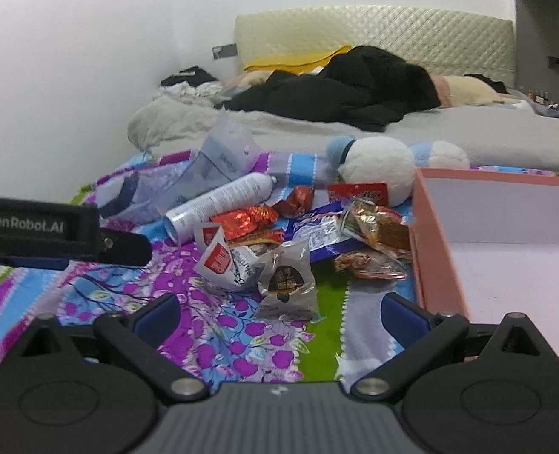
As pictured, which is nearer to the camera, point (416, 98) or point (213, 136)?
point (213, 136)

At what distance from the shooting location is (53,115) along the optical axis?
103.1cm

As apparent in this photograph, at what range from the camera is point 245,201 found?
0.553m

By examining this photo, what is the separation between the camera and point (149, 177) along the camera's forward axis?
0.600 m

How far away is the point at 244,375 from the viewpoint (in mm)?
275

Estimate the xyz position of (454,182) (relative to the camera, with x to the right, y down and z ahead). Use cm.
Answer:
(23.6, -6.0, 37.9)

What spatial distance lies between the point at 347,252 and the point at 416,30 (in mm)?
1801

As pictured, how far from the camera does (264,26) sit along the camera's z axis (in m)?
1.708

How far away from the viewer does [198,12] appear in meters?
1.776

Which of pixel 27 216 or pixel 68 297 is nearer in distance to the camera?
pixel 27 216

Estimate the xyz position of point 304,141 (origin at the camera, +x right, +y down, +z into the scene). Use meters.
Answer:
(0.056, -0.193, 0.694)

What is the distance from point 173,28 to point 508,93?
2083 mm

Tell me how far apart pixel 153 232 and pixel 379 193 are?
0.381 metres

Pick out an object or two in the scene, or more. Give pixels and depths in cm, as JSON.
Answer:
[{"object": "empty pink box", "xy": [531, 255], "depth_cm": 36.6}]

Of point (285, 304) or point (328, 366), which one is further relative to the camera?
point (285, 304)

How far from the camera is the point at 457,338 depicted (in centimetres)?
7.3

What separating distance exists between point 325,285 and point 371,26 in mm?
1805

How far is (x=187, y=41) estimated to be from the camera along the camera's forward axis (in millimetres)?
1900
